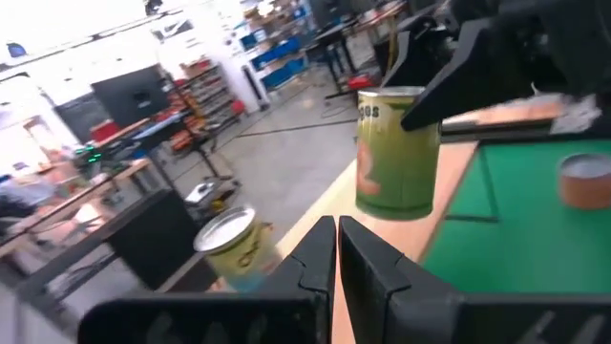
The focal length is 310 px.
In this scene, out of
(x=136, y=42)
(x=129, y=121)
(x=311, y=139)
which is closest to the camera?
(x=129, y=121)

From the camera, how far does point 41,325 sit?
259.2 cm

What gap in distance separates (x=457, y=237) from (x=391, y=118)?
0.362m

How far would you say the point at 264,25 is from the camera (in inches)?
237.56

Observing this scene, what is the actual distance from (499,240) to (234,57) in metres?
6.199

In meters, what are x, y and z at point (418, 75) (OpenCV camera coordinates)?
(0.103, -0.092, 0.286)

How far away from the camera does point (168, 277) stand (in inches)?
95.98

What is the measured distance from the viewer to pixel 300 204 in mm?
2577

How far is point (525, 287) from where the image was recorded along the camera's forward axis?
38.6 cm

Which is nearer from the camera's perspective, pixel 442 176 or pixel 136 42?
pixel 442 176

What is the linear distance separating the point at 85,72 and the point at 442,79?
5.287 m

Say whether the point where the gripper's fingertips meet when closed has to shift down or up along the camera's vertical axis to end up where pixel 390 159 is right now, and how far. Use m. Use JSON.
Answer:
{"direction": "up", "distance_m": 0.031}

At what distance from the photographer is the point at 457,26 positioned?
244mm

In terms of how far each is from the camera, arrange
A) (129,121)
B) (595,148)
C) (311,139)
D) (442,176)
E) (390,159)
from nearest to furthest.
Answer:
(390,159) < (442,176) < (595,148) < (129,121) < (311,139)

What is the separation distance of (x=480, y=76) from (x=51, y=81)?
17.050ft

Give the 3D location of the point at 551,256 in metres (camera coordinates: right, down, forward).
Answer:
(0.322, 0.108, 0.405)

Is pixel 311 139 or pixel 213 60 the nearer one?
pixel 311 139

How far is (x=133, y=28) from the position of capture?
182.53 inches

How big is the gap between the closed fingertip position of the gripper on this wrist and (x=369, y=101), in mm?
144

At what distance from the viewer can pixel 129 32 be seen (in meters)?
4.606

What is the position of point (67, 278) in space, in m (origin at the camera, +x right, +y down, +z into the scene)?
(-2.022, 0.868, 2.565)

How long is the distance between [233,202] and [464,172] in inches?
118.51

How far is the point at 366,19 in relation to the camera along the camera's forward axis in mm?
4478

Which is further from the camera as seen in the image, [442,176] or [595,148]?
[595,148]

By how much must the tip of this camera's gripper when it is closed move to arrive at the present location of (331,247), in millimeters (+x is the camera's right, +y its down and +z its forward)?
(-4, -1, -31)

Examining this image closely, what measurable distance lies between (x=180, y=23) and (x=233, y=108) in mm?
1690

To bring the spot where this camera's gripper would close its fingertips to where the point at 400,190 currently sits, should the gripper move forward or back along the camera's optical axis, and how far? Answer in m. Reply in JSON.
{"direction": "forward", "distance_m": 0.131}
